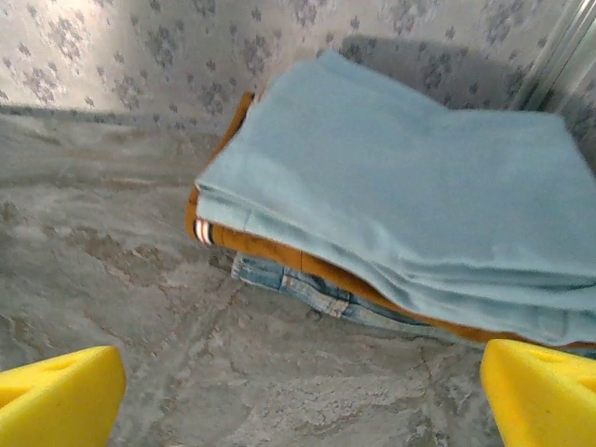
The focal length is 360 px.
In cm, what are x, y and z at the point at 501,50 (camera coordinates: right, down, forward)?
(24.7, -21.1, 43.9)

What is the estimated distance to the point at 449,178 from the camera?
1.064 feet

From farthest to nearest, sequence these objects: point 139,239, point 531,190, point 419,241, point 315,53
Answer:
point 315,53, point 139,239, point 531,190, point 419,241

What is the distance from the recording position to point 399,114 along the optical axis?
0.373 metres

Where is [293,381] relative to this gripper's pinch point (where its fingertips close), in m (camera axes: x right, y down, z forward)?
(-0.005, 0.089, 0.192)

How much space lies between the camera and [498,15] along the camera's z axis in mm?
411

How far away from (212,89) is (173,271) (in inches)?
10.25

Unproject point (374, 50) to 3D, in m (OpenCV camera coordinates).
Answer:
(0.092, -0.211, 0.441)

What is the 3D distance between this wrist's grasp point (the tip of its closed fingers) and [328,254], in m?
0.165

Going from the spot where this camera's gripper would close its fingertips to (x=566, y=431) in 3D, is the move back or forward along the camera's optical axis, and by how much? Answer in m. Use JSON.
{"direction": "back", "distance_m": 0.026}

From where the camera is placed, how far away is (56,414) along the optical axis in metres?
0.070

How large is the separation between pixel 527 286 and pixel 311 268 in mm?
155

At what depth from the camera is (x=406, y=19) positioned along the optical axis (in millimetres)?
415

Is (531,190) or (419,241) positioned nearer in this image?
(419,241)

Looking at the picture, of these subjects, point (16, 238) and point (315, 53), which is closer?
point (16, 238)

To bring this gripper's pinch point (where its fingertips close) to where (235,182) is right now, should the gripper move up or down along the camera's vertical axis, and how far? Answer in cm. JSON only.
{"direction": "up", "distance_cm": 6.5}

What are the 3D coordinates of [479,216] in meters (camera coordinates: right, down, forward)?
(0.142, -0.006, 0.285)

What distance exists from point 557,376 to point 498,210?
0.252 metres

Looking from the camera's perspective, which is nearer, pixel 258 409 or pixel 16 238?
pixel 258 409

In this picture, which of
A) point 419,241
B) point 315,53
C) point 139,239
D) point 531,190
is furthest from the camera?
point 315,53

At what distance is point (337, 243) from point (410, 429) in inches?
5.98

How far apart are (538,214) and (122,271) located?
365 millimetres

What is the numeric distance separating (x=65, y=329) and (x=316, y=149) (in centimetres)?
25.4

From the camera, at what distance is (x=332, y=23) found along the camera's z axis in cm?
41.9

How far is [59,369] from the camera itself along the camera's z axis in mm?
78

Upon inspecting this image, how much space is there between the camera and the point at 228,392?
276 millimetres

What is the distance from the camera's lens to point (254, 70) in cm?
45.9
